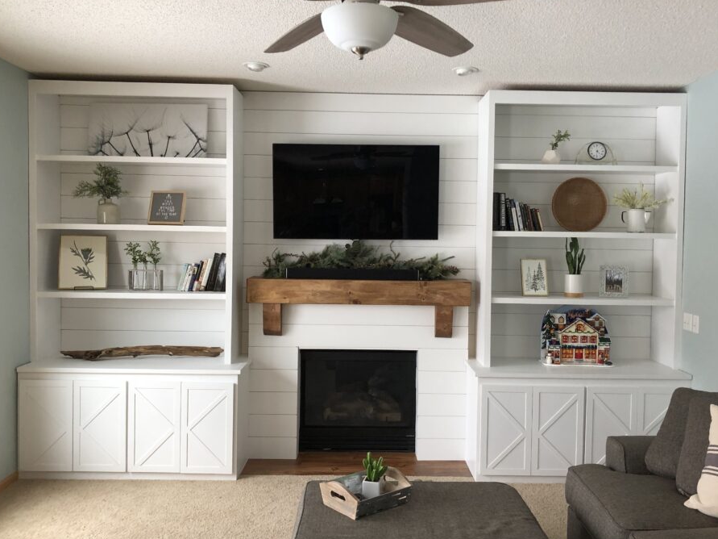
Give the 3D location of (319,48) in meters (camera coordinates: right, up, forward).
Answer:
(-0.21, 1.15, 3.28)

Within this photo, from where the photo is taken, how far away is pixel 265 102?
14.1ft

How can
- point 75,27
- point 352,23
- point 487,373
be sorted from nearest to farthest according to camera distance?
1. point 352,23
2. point 75,27
3. point 487,373

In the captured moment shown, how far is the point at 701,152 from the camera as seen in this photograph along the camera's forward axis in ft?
12.3

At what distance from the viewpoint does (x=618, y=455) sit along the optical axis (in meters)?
2.94

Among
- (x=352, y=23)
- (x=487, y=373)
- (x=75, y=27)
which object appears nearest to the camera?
(x=352, y=23)

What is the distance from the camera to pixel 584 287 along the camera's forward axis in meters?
4.33

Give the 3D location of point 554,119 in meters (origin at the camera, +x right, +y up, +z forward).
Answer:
(1.35, 1.03, 4.28)

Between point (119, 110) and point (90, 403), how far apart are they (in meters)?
1.90

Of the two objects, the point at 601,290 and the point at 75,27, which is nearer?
the point at 75,27

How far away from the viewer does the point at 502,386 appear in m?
3.86

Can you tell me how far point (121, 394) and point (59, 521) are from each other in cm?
78

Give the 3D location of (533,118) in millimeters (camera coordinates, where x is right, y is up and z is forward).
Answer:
(1201, 1042, 4282)

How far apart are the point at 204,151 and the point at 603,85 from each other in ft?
8.57

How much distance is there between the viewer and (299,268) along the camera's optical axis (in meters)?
4.13

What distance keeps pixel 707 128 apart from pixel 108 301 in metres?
3.99

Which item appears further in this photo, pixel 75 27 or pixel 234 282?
pixel 234 282

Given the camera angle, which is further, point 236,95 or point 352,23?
point 236,95

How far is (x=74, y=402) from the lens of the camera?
392 cm

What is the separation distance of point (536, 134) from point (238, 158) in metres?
2.03

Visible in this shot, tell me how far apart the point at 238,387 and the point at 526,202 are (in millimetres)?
2278

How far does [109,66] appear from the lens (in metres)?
3.73

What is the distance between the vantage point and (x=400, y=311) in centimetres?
427
